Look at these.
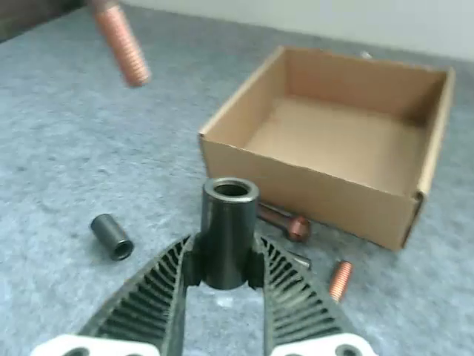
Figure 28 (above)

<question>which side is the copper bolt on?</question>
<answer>right</answer>
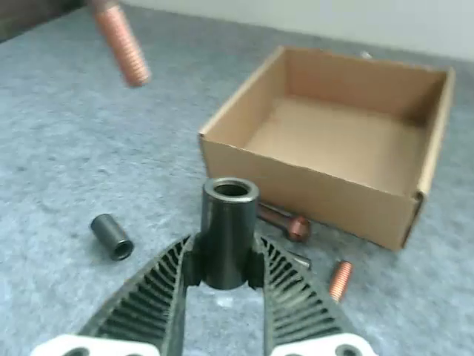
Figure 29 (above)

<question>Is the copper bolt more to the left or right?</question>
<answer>right</answer>
